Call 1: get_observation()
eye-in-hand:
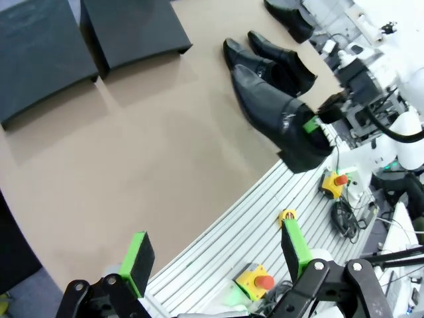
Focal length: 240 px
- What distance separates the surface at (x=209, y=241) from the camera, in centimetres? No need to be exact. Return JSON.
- {"result_cm": 61}
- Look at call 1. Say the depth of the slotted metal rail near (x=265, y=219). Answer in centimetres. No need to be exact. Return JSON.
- {"result_cm": 71}
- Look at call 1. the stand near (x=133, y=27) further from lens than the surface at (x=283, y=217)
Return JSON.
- {"result": false}
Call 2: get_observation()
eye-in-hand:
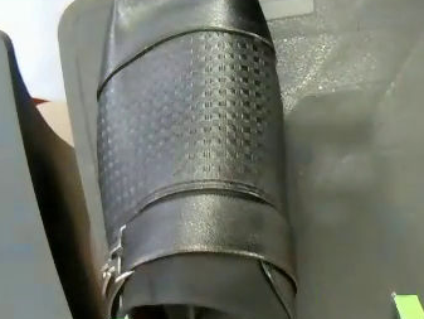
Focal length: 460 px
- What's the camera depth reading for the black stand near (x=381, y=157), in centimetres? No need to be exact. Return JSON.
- {"result_cm": 22}
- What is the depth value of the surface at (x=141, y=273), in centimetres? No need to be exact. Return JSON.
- {"result_cm": 15}
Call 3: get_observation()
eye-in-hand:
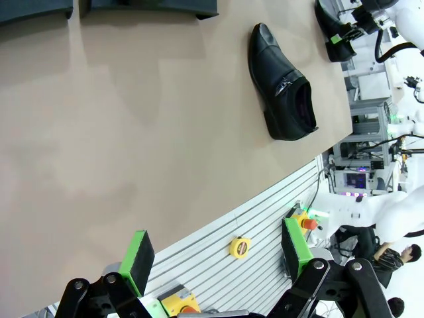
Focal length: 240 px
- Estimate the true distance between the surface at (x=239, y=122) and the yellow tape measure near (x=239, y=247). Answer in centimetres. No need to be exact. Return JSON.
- {"result_cm": 36}
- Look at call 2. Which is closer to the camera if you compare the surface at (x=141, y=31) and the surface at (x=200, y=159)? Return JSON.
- {"result": "surface at (x=200, y=159)"}
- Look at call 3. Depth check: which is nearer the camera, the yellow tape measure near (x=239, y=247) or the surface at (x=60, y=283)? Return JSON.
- {"result": "surface at (x=60, y=283)"}
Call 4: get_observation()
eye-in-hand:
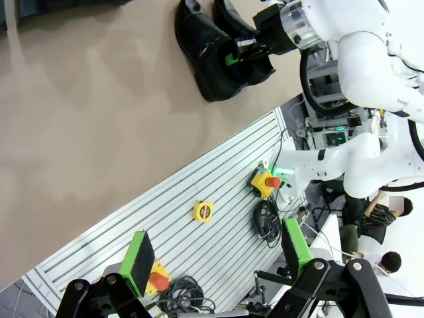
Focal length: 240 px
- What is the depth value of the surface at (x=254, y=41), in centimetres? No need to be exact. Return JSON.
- {"result_cm": 41}
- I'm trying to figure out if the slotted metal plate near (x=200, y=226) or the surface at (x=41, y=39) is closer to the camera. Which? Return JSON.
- {"result": "surface at (x=41, y=39)"}
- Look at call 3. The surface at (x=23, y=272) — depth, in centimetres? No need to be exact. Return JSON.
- {"result_cm": 23}
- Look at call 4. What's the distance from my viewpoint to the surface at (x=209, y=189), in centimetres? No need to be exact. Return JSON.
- {"result_cm": 73}
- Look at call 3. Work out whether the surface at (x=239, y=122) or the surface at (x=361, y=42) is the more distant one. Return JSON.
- {"result": "surface at (x=361, y=42)"}
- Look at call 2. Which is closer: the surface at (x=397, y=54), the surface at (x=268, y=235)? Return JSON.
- {"result": "surface at (x=268, y=235)"}
